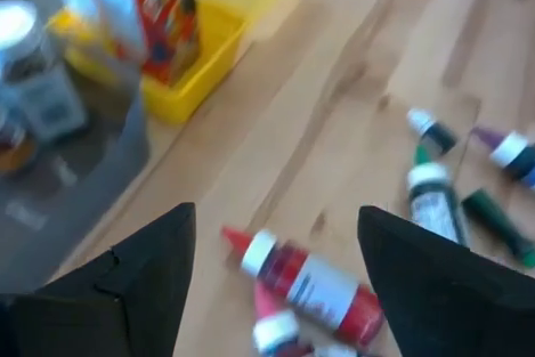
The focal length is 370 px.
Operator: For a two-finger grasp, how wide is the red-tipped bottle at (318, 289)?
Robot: ~3.3 cm
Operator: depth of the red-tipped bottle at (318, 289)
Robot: ~23.2 cm
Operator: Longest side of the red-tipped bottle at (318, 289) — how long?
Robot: ~11.6 cm
